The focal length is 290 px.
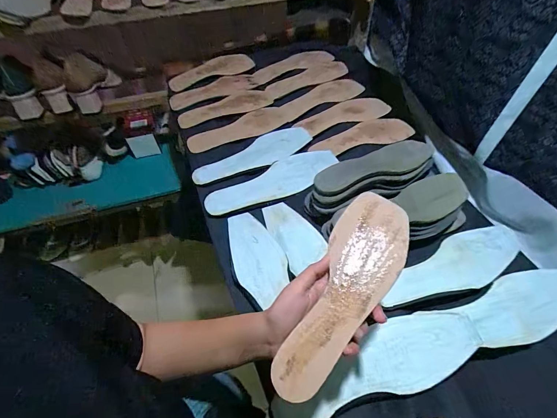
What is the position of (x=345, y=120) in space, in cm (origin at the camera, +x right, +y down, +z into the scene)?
(16.2, -21.3, 70.1)

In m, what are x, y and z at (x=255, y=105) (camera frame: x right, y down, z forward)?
(-0.058, -0.261, 0.740)

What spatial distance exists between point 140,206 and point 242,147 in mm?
632

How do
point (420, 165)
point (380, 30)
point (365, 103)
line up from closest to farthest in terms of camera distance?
point (420, 165), point (365, 103), point (380, 30)

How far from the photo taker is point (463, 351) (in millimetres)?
379

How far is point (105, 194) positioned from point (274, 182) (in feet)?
2.539

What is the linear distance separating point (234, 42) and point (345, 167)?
767mm

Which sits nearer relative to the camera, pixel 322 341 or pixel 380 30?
pixel 322 341

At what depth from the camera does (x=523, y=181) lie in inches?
24.81

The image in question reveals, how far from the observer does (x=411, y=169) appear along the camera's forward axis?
521 mm

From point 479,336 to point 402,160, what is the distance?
0.949ft

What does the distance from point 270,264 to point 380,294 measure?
0.206 metres

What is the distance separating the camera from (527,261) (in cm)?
46.4

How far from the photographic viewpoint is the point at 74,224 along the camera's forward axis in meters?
1.104

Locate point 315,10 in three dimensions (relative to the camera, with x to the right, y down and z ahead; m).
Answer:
(0.110, -0.597, 0.879)

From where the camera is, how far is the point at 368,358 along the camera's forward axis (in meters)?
0.376

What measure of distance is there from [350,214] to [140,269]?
1.400m

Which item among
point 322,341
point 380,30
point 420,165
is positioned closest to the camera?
point 322,341

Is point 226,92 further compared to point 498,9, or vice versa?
point 226,92

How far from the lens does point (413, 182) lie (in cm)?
53.2

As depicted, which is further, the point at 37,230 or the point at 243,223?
the point at 37,230

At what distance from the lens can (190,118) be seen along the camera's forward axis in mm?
721

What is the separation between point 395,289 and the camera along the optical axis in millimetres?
439
